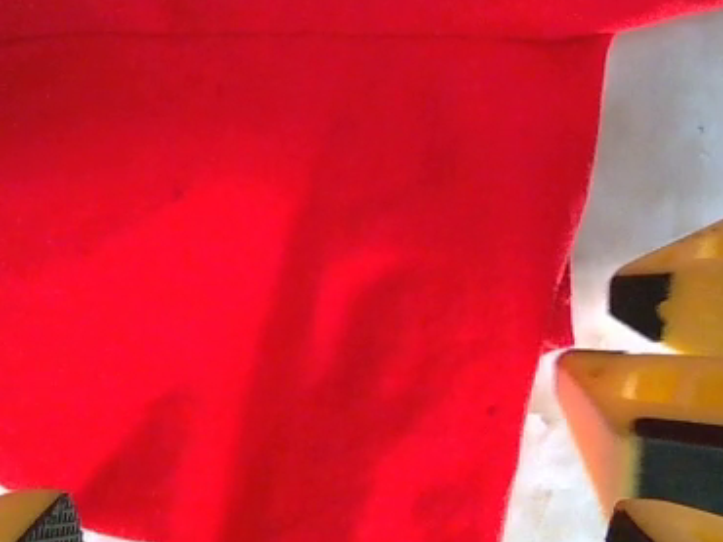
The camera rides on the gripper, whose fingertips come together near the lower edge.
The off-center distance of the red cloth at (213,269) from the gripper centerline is 3 cm to the left.
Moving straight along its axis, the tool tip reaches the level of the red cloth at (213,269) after 8 cm.
